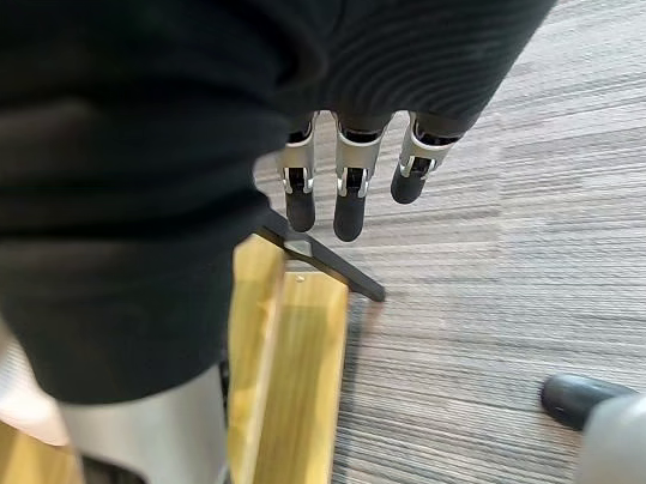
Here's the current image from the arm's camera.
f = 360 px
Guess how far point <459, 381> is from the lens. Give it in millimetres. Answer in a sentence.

In this image, the depth of point <459, 381> is roughly 517 mm.

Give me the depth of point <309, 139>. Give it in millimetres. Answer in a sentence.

The z-distance from the camera to point <309, 139> is 110 mm.

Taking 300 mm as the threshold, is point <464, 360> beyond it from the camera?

Yes.

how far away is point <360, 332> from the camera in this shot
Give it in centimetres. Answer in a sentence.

Point <360, 332> sits 61.7 cm from the camera.

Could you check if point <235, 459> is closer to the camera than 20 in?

Yes.

